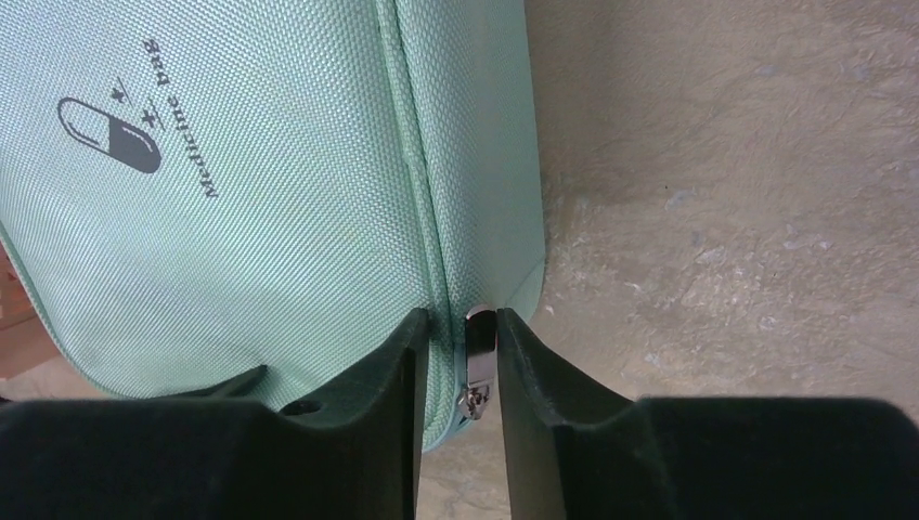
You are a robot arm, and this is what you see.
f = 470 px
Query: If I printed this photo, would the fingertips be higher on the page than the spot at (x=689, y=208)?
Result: no
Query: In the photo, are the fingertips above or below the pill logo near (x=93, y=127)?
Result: below
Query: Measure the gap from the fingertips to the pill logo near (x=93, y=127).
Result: 14.6 centimeters
